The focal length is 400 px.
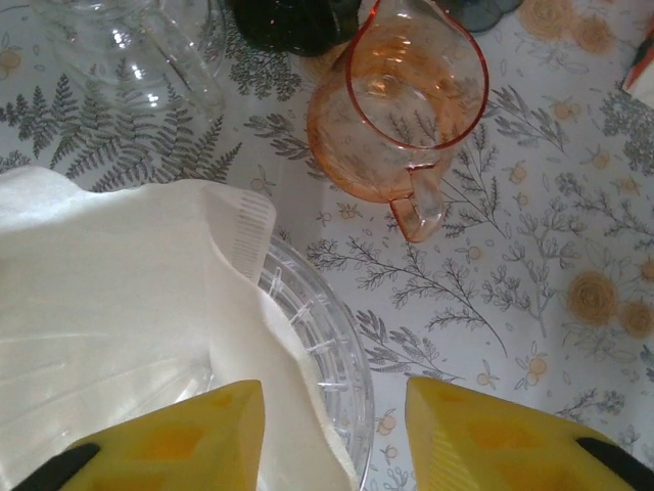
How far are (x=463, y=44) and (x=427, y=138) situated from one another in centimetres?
8.5

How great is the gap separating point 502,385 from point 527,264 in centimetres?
8.9

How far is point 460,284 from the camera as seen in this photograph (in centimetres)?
28.3

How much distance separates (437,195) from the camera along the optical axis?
0.685ft

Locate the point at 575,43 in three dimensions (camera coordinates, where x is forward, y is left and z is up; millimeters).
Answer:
(304, -190, 156)

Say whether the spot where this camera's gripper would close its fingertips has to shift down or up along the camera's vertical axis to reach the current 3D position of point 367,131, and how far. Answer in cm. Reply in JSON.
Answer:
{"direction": "up", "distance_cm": 9.2}

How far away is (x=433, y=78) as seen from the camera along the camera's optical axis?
0.899ft

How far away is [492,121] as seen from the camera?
293mm

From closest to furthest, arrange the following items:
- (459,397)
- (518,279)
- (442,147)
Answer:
(459,397) → (442,147) → (518,279)

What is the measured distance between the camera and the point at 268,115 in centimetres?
27.6

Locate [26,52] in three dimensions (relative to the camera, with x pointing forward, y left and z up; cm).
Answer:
(26.1, 20.1, 12.7)

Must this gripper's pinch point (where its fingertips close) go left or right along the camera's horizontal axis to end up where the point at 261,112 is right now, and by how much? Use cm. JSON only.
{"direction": "left", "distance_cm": 4.9}

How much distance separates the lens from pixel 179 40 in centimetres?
19.1

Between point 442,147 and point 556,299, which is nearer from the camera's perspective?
point 442,147

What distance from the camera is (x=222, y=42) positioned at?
0.275 m

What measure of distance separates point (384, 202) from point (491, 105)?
4.61 inches

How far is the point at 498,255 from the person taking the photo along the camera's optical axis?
0.944 ft

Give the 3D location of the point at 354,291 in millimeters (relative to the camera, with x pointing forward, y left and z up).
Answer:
(275, -17, -31)

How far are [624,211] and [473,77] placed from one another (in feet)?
0.599

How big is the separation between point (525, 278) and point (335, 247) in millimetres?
141

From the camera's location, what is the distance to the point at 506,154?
0.293m

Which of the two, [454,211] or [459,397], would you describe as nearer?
[459,397]

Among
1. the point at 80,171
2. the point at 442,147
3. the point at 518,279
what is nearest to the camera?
the point at 442,147

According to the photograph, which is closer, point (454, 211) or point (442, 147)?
point (442, 147)

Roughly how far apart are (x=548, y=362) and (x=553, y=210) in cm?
11.2

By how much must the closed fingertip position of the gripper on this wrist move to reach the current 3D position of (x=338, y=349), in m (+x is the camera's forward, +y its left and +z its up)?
(0.168, -0.005, -0.032)

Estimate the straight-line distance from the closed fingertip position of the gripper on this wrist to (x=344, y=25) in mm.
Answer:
195
